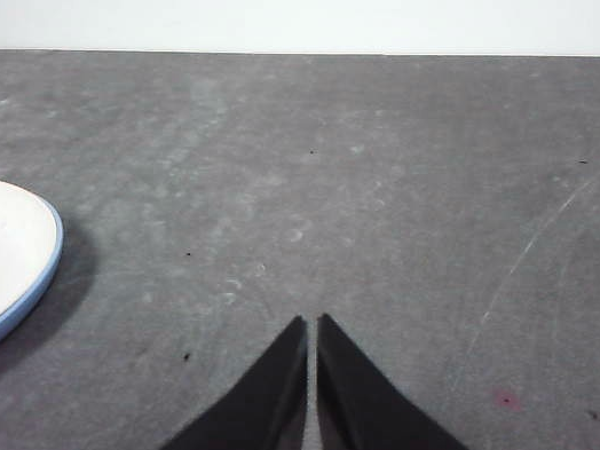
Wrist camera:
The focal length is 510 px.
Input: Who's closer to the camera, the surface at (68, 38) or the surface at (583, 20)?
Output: the surface at (583, 20)
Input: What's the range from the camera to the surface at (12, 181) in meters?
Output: 0.439 m
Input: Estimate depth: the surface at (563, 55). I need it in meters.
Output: 0.655 m
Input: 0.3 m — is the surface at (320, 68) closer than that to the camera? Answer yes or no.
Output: no
